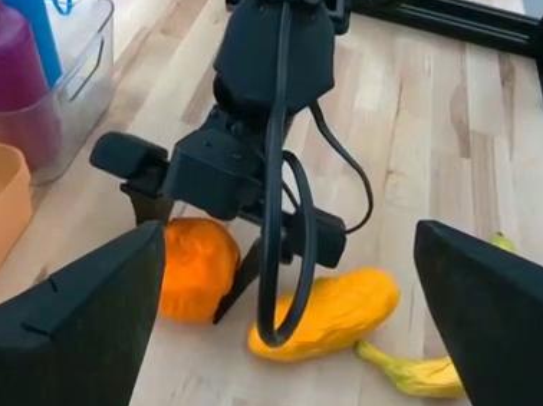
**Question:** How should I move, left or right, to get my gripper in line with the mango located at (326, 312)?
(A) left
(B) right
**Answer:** B

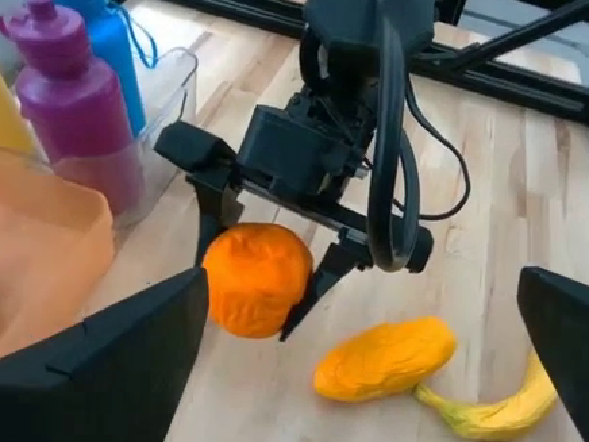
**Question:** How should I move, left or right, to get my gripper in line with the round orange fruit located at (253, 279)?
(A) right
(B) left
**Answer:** B

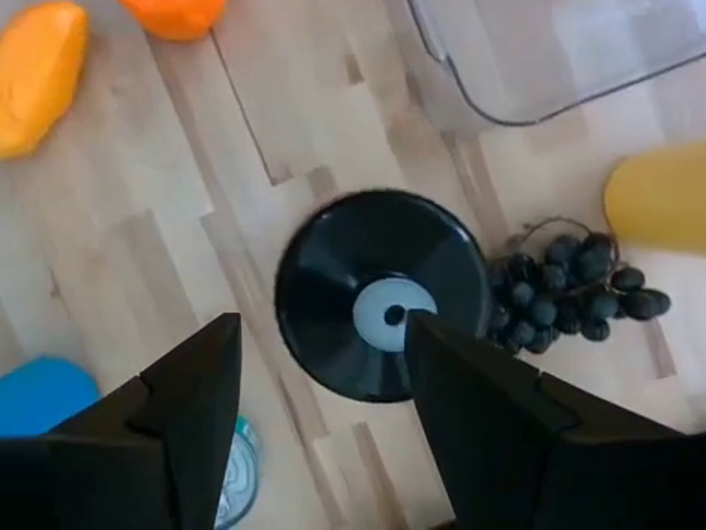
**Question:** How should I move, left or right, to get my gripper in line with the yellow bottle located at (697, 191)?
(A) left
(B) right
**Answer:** B

